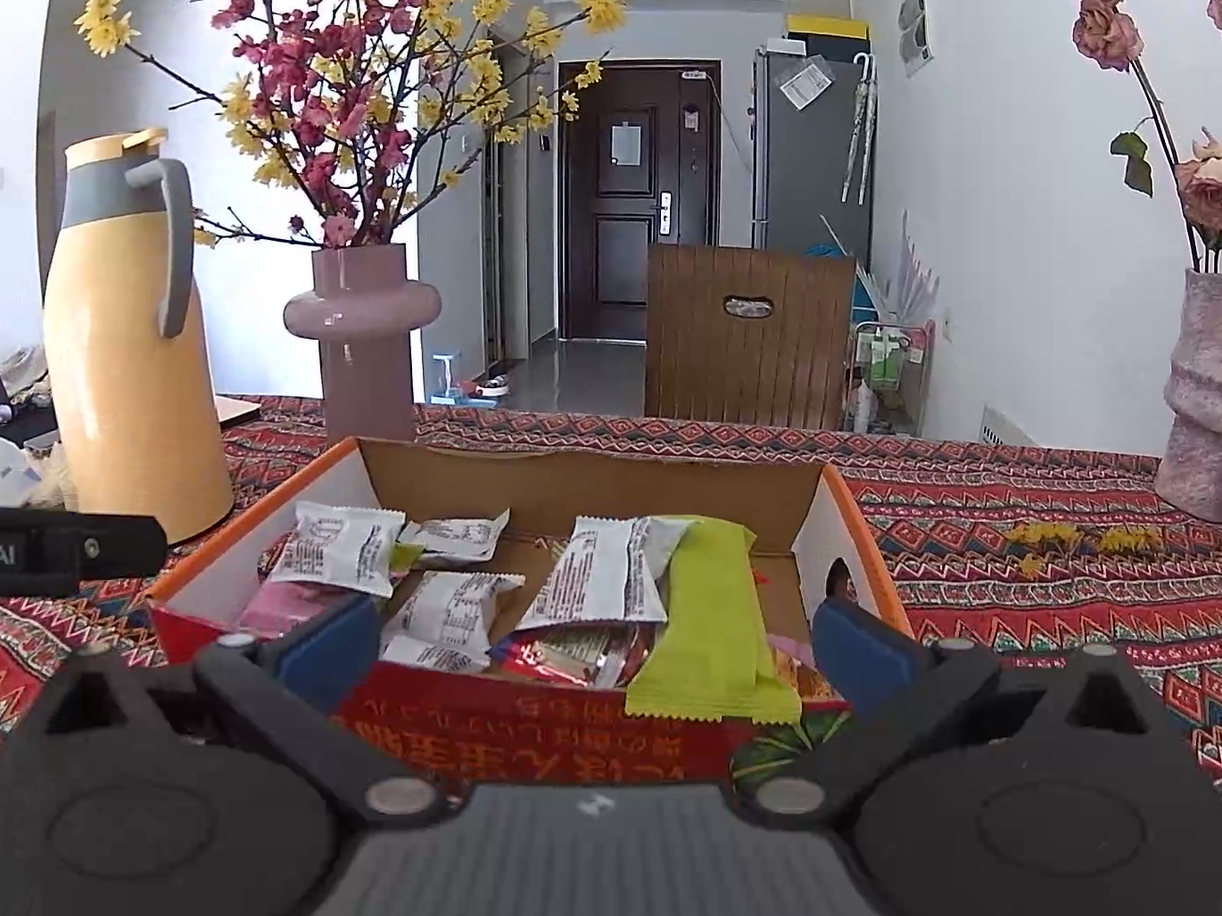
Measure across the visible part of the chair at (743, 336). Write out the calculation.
Actual size ≈ 37.9 cm
Edge pixels: (647, 329), (848, 344)
Apparent size = √((848 − 647)² + (344 − 329)²) = 202 px
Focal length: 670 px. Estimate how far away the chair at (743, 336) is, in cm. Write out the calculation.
Depth = focal length × actual size / apparent size = 670 × 37.9 / 202 = 125.7 cm
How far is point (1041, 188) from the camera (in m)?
1.090
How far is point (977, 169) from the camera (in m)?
1.449
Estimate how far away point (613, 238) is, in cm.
471.7
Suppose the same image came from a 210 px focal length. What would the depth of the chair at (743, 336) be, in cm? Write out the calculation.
Depth = focal length × actual size / apparent size = 210 × 37.9 / 202 = 39.4 cm
